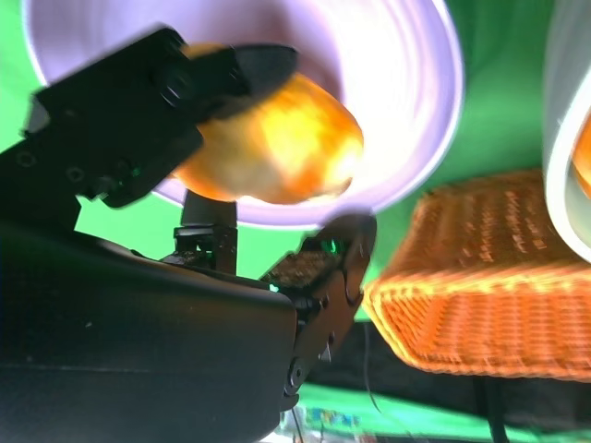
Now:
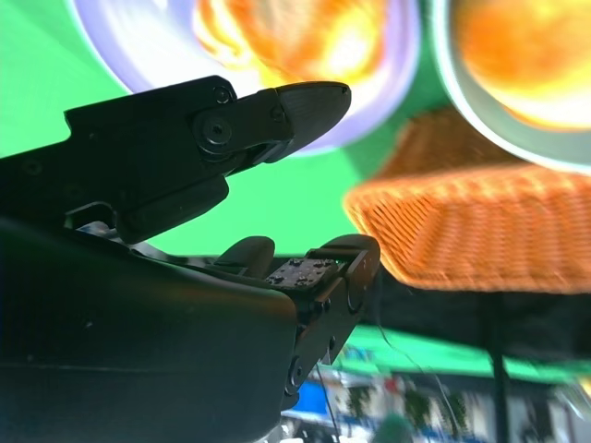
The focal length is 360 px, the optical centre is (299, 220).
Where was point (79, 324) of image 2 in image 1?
on the gripper
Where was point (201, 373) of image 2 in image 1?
on the gripper
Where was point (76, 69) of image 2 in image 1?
hidden
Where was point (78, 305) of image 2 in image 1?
on the gripper
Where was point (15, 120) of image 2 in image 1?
out of view
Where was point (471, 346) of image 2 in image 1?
[467, 413]
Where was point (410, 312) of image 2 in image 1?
[401, 375]
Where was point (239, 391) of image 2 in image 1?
on the gripper
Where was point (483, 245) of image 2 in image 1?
[500, 324]
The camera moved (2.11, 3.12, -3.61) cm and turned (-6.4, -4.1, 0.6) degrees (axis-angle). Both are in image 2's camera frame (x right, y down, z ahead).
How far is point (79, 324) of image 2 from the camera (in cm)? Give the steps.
Match in image 1: it moves with the camera, so can't triangulate
Depth by eye ≈ 6.5 cm
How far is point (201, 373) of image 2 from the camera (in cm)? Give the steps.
Match in image 1: it moves with the camera, so can't triangulate
Depth by eye ≈ 8.2 cm
